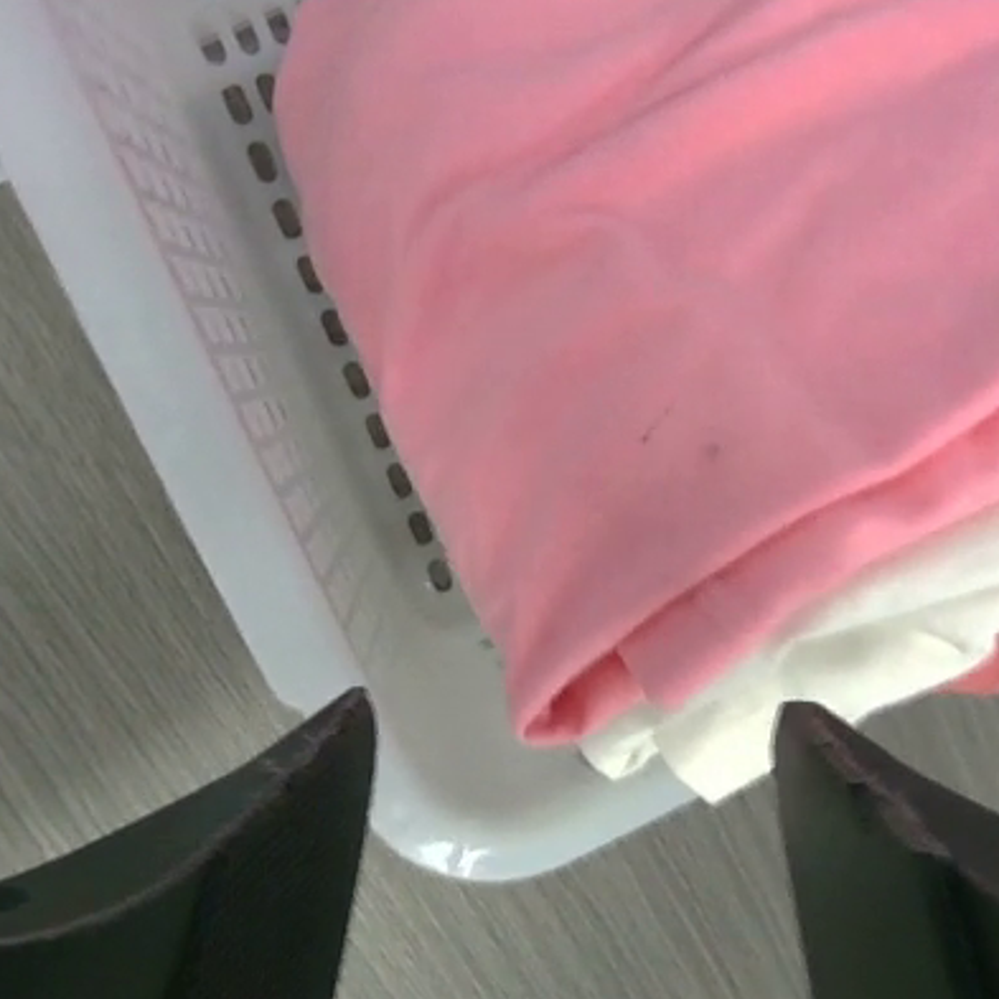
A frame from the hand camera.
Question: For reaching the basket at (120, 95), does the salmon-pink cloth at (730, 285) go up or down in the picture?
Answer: up

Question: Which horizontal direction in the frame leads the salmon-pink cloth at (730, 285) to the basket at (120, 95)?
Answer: left

